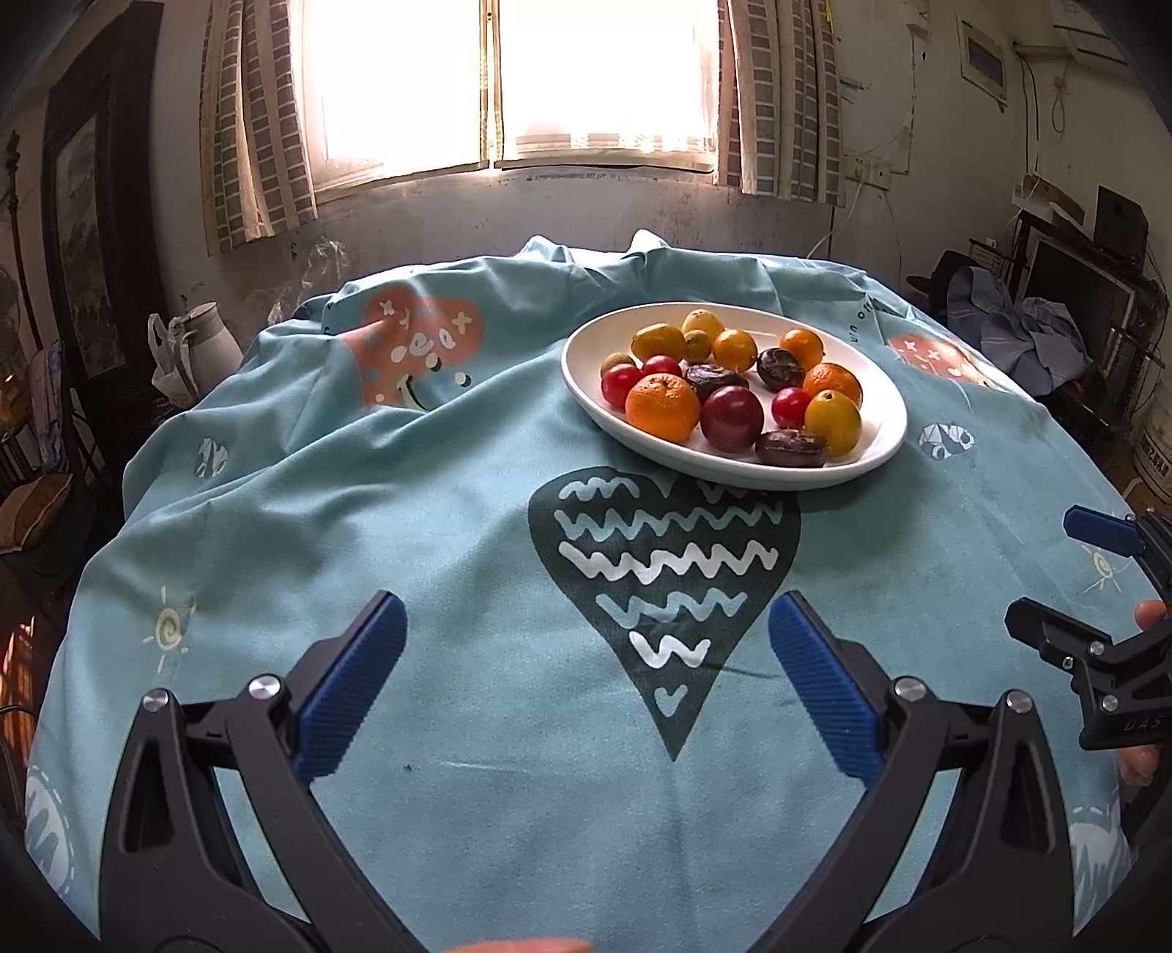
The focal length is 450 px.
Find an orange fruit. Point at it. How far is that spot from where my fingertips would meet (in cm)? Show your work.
Where the fingertips would meet: pixel (584, 582), depth ≈ 13.1 cm
Orange fruit: pixel (661, 405), depth ≈ 25.4 cm
Ahead = object depth − fingertip depth = 25.4 − 13.1 = 12.3 cm
Right of the fingertips ≈ 4.3 cm
Down from the fingertips ≈ -6.9 cm
Total distance = √(ahead² + right² + down²) = √(12.3² + 4.3² + (-6.9)²) = 14.7 cm
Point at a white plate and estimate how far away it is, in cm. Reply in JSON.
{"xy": [885, 415], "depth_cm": 26.8}
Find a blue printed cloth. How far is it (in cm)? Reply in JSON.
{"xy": [587, 745], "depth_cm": 14.3}
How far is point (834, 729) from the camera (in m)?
0.070
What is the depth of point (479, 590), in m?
0.193
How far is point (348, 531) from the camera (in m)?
0.214
